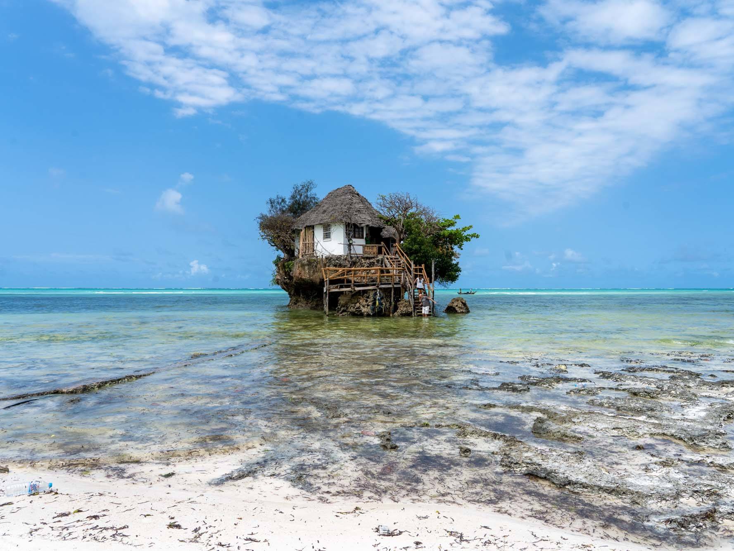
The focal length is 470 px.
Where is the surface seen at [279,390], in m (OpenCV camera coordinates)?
(-1.65, 2.16, 8.80)

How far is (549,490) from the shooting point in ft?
14.1

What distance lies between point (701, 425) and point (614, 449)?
1.91 m

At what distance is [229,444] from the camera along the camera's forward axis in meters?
5.68

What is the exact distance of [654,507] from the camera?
398 centimetres

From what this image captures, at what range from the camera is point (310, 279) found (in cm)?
3234

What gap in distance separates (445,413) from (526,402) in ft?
5.39

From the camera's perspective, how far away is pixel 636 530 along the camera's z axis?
359 centimetres

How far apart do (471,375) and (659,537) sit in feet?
21.7

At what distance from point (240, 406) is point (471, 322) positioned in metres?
19.2

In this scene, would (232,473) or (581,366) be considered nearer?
(232,473)

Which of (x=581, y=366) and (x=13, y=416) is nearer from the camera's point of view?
(x=13, y=416)

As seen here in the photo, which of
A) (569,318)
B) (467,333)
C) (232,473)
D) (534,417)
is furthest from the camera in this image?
(569,318)

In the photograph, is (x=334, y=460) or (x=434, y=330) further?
(x=434, y=330)

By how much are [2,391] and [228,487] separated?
24.3ft

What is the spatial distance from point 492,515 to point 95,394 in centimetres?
785

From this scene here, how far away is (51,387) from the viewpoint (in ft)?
31.0

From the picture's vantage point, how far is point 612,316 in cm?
3136

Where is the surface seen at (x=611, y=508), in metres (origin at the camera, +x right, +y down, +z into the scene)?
(2.11, 2.01, 3.95)

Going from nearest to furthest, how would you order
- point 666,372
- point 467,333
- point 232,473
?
point 232,473, point 666,372, point 467,333

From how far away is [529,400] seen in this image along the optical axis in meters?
7.86

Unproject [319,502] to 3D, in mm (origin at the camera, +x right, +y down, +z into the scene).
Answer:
(-410, 1947, 4017)

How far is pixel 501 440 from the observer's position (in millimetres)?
5747
